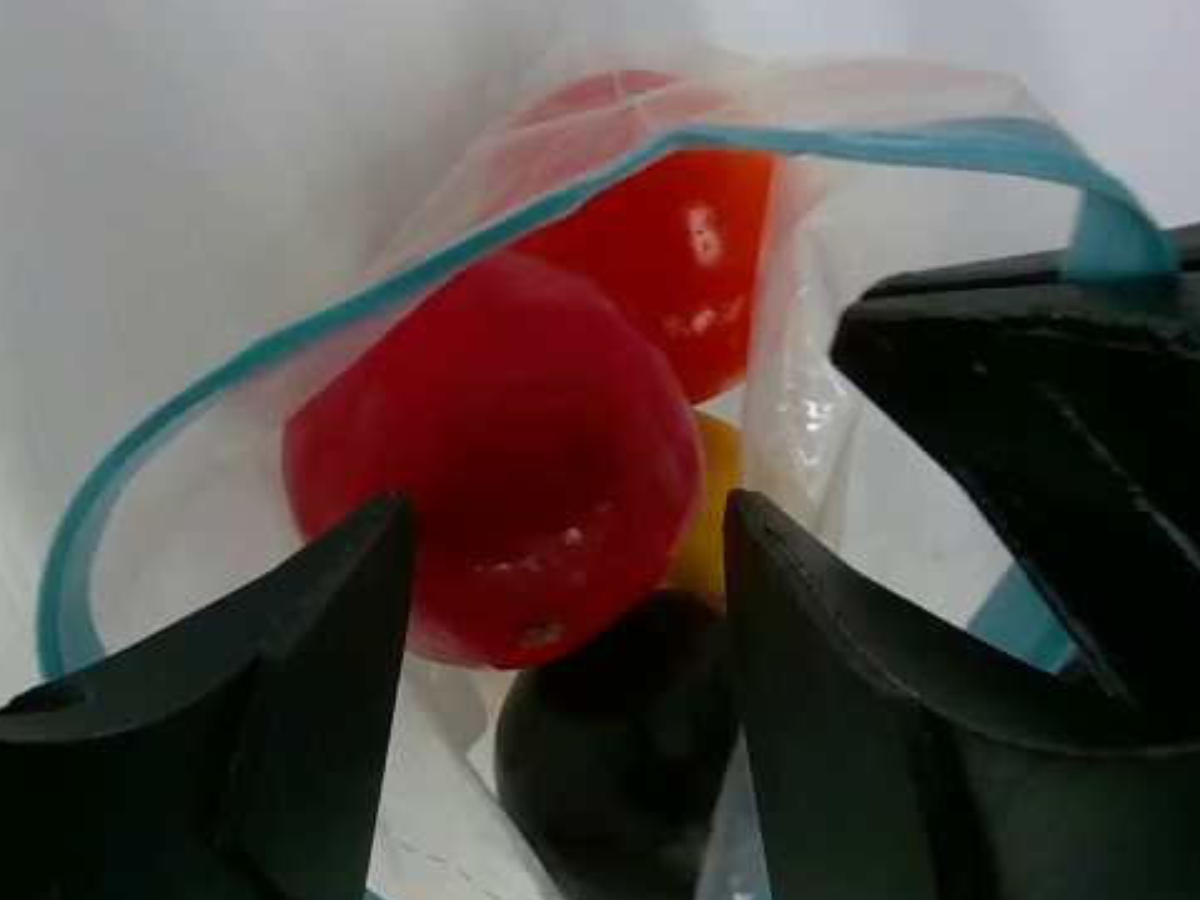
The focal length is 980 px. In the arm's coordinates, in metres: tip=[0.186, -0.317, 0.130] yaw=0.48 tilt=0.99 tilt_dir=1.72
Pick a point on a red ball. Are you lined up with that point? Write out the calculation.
Red ball: at (532, 427)
Going straight down, the gripper lands at: (525, 511)
Error right in the picture ~ 0.000 m
Error up in the picture ~ 0.013 m
Picture right, in the arm's axes = (cos(yaw), sin(yaw)) = (cos(0.48), sin(0.48)) = (0.887, 0.462)
Picture up, in the arm's axes = (-sin(yaw), cos(yaw)) = (-0.462, 0.887)
Move = error right * picture right + error up * picture up = 0.000 * (0.887, 0.462) + 0.013 * (-0.462, 0.887) = (-0.006, 0.012) m
New position = tip + move = (0.186, -0.317) + (-0.006, 0.012) = (0.180, -0.305) m
Distance to move = sqrt((-0.006)**2 + 0.012**2) = 0.013 m
Lined up (within 0.02 m)? 0.013 < 0.02, so yes
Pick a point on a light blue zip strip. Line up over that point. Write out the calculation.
Light blue zip strip: at (1116, 241)
Going straight down, the gripper lands at: (525, 511)
Error right in the picture ~ 0.042 m
Error up in the picture ~ 0.035 m
Picture right, in the arm's axes = (cos(yaw), sin(yaw)) = (cos(0.48), sin(0.48)) = (0.887, 0.462)
Picture up, in the arm's axes = (-sin(yaw), cos(yaw)) = (-0.462, 0.887)
Move = error right * picture right + error up * picture up = 0.042 * (0.887, 0.462) + 0.035 * (-0.462, 0.887) = (0.021, 0.050) m
New position = tip + move = (0.186, -0.317) + (0.021, 0.050) = (0.207, -0.267) m
Distance to move = sqrt(0.021**2 + 0.050**2) = 0.054 m
Already lined up (within 0.02 m)? 0.054 >= 0.02, so no
